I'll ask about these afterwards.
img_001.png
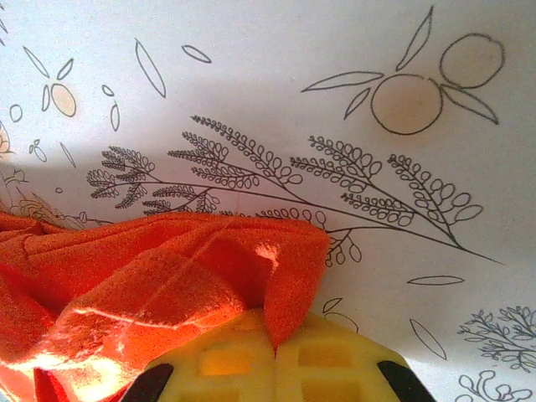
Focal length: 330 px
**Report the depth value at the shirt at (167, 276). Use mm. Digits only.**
81

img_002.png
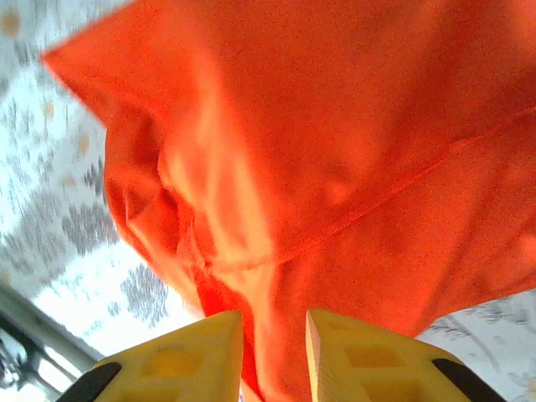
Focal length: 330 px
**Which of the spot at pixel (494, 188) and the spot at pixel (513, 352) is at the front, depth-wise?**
spot at pixel (494, 188)

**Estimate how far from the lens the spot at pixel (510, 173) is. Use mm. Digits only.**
182

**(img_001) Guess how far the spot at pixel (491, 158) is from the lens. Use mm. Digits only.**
55

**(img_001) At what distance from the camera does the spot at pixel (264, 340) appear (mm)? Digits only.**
72

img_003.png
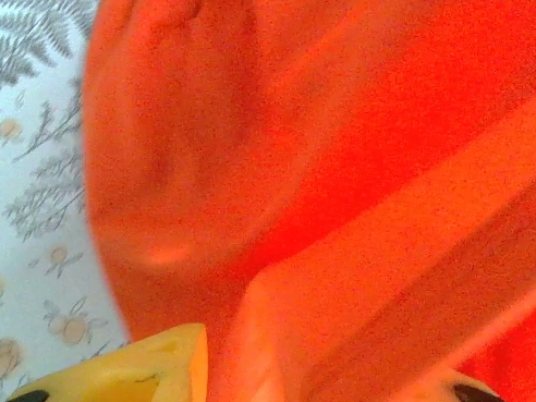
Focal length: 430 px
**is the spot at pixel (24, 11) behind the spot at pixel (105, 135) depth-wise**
Yep.

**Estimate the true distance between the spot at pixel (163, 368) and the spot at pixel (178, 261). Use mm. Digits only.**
136

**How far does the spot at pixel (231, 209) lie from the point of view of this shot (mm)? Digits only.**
208

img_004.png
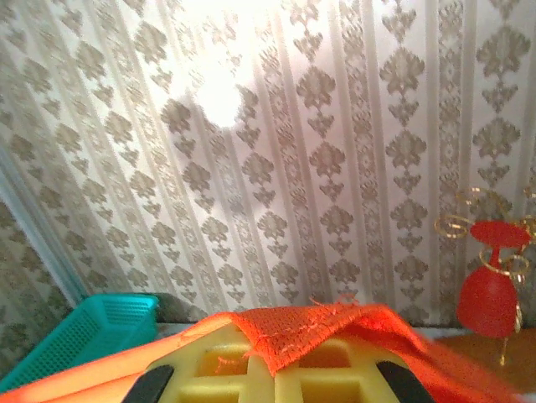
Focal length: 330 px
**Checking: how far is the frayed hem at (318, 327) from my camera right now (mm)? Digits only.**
78

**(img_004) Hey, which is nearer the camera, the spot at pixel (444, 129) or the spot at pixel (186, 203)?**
spot at pixel (444, 129)

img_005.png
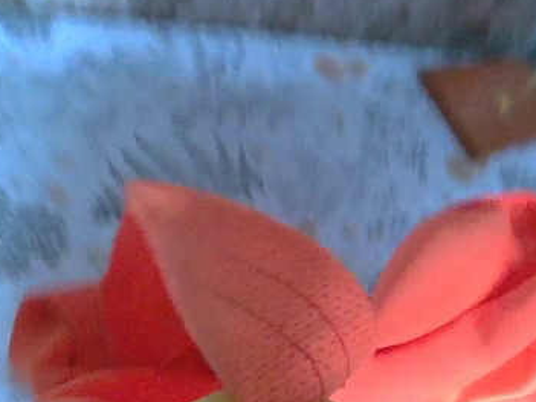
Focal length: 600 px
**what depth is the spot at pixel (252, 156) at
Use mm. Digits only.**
531

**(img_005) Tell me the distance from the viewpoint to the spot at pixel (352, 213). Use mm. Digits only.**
552

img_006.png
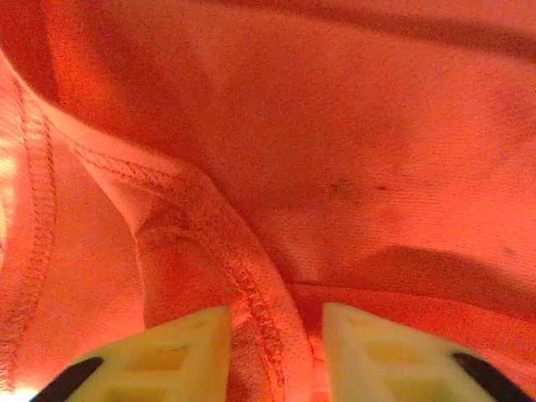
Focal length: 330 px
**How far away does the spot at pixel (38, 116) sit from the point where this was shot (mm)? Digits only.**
101

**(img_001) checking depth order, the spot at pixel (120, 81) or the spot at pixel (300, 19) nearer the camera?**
spot at pixel (300, 19)

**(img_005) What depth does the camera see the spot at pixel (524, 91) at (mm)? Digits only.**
775

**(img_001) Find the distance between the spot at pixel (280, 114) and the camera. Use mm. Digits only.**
67

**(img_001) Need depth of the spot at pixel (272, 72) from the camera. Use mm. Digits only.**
63

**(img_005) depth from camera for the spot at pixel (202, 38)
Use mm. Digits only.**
576

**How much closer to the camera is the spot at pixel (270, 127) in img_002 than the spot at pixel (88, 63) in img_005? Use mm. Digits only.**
305

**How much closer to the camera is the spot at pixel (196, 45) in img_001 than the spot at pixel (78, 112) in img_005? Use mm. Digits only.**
403

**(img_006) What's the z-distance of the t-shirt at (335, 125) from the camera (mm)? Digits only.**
94

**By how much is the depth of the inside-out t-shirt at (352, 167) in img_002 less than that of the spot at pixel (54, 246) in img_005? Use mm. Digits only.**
217

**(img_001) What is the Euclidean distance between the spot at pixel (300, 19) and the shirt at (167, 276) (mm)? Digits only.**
64

